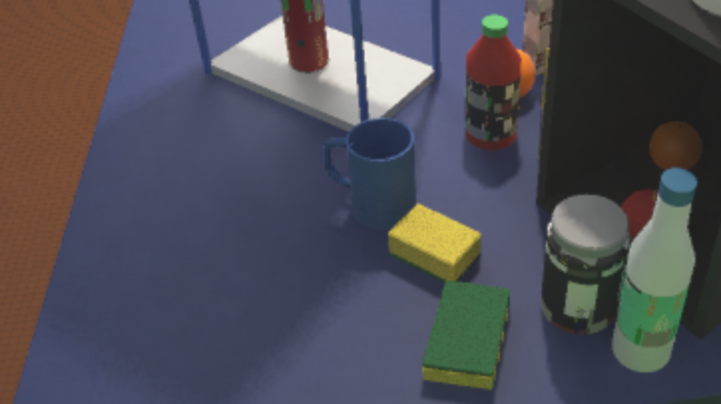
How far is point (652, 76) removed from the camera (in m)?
0.965

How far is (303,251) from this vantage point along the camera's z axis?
3.209ft

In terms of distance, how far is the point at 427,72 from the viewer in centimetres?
117.8

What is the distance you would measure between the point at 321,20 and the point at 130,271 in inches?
15.46

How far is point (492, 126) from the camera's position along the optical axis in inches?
41.27

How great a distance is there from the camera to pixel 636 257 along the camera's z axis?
739mm

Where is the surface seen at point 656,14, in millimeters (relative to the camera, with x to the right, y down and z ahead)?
(250, -160, 693)

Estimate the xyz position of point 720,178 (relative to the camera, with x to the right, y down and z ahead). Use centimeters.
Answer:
(43.5, -2.5, 98.7)

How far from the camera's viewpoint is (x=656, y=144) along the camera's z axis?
97.7 cm

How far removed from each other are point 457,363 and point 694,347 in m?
0.243

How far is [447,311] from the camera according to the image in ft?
2.843

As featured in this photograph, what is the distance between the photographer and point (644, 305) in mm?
757

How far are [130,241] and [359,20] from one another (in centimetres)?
34.2
